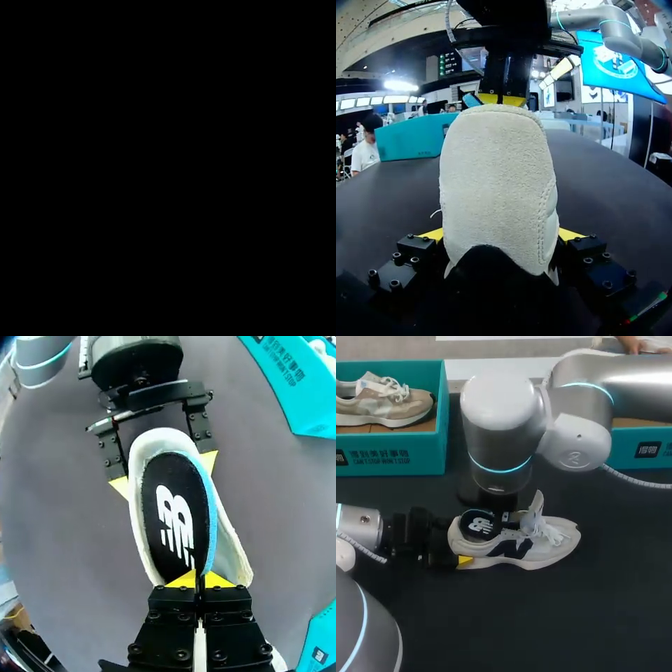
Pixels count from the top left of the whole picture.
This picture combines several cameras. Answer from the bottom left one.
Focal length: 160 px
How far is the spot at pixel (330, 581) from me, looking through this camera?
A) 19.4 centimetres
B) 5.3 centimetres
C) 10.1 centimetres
A)
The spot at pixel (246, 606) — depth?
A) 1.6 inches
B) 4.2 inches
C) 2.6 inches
C)
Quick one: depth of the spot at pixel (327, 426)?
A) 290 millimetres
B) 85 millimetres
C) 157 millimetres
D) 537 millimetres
C)
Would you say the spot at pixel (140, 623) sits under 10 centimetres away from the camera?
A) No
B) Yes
A)
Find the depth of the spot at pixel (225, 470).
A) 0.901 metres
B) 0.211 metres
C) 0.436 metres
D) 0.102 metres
B)
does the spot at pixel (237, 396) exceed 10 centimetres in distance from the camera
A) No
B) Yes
B)
